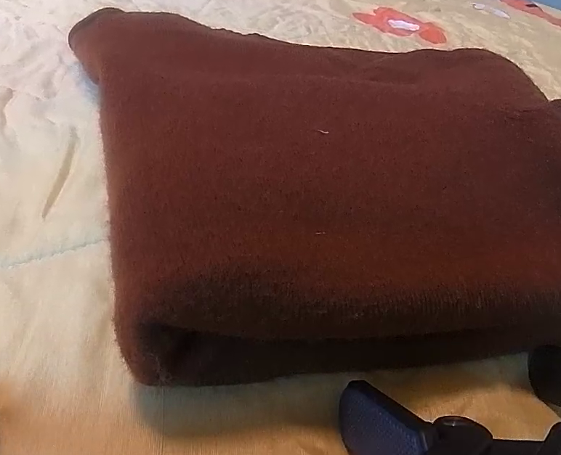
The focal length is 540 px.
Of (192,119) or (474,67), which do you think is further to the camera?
(474,67)

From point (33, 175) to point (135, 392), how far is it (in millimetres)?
122

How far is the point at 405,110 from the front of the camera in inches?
8.45

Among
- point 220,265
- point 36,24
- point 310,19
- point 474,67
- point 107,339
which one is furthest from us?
point 310,19

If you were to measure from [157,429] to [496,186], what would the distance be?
0.139 metres

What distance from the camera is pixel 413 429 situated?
10.3 cm

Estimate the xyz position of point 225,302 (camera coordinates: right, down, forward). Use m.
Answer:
(-0.013, 0.018, 0.126)

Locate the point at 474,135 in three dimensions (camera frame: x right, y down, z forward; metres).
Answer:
(0.077, -0.036, 0.202)

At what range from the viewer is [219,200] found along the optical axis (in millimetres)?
150

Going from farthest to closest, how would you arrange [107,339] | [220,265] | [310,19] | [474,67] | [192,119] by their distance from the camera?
[310,19] > [474,67] > [192,119] > [107,339] > [220,265]

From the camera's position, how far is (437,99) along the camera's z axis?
221mm

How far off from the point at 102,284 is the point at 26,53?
0.235 m

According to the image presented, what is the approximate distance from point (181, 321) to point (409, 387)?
7.5 centimetres

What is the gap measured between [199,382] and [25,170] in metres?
0.136

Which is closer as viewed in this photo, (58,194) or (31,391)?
(31,391)

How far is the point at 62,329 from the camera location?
154 millimetres

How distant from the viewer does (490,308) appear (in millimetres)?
148

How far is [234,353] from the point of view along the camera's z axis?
0.451 ft

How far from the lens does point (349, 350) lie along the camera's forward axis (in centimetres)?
14.8

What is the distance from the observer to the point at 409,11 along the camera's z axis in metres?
0.563

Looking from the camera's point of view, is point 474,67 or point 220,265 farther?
point 474,67

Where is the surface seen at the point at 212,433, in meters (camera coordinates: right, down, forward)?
(-0.017, 0.054, 0.135)

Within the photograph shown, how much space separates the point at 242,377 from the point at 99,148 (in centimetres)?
14.4
